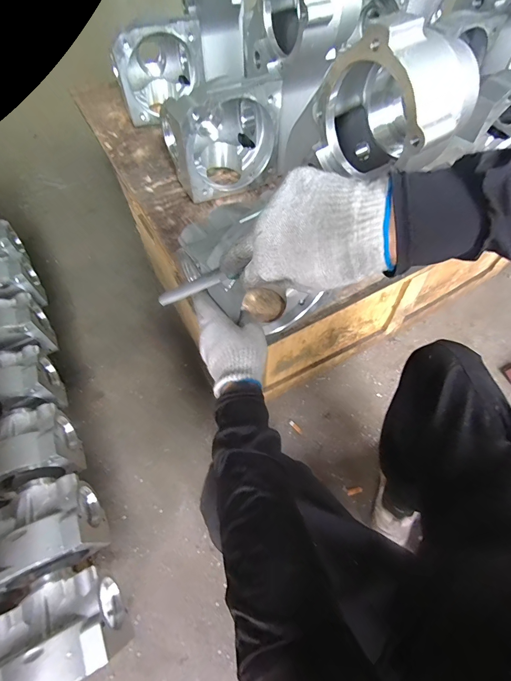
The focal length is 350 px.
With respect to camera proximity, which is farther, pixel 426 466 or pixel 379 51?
pixel 426 466

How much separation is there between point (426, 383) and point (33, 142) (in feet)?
6.627

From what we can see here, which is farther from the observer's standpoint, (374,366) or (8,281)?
(374,366)

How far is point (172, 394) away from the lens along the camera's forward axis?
99.9 cm

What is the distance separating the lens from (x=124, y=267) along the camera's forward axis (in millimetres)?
1213

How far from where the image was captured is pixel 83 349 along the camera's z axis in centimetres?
106.3

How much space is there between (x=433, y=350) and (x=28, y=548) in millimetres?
711

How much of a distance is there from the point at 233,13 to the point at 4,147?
4.777 ft

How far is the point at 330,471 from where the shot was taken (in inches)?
35.40

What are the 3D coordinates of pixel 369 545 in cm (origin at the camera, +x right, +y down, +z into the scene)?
(15.0, 26.9, 45.3)

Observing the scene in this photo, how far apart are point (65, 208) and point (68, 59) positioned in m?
0.978

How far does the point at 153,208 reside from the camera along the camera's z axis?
67.9cm

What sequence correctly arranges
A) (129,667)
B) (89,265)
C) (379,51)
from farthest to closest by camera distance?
(89,265) → (129,667) → (379,51)

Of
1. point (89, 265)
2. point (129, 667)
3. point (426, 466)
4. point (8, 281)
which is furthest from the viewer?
point (89, 265)

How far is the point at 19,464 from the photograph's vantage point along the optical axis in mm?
617

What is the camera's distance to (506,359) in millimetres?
1057

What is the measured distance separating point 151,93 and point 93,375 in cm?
76.4

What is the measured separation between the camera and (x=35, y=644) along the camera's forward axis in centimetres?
48.7

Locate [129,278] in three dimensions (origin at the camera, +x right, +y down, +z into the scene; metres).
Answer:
(-0.434, -0.214, 1.185)

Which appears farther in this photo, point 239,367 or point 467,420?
point 467,420

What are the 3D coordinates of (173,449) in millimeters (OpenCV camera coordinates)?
(-221, 295, 934)

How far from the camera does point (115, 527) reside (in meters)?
0.821

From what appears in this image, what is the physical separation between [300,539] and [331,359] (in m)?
0.737
